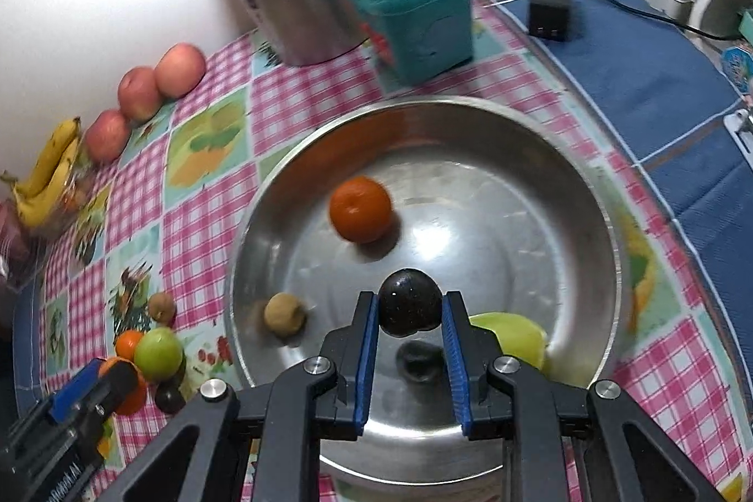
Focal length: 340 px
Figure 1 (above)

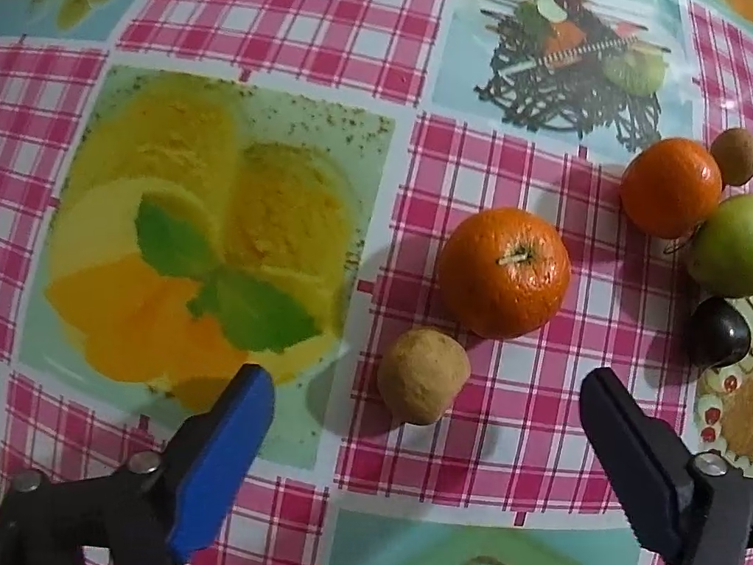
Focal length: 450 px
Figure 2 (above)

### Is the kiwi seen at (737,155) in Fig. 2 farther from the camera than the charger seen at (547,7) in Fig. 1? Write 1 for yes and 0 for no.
0

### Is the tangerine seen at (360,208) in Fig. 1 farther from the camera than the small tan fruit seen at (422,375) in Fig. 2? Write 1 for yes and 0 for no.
1

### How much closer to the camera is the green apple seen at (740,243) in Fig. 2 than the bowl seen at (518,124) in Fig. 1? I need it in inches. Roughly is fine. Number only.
3

